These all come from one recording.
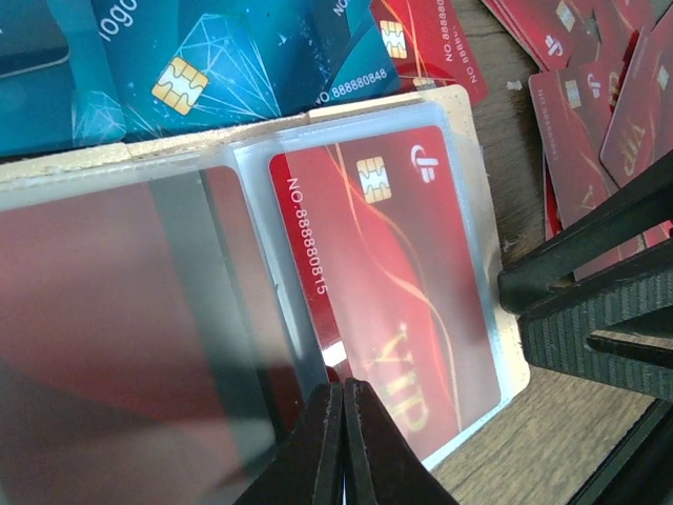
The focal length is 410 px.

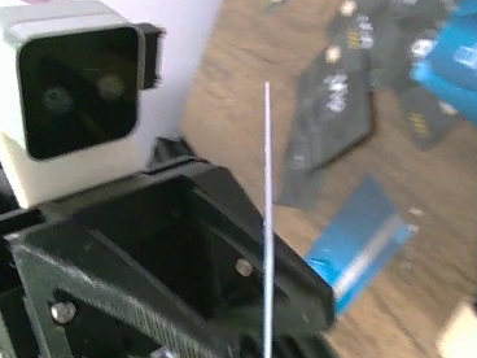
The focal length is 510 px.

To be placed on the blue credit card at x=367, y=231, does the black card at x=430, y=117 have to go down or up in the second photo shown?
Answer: down
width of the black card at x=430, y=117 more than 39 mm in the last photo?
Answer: Nope
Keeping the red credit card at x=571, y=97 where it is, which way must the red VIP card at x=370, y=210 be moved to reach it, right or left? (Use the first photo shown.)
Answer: right
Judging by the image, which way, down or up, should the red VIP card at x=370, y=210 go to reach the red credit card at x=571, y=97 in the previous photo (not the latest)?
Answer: up
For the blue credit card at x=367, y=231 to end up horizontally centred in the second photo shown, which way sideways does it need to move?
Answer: left
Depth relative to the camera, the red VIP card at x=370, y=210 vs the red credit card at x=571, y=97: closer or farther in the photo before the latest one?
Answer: closer
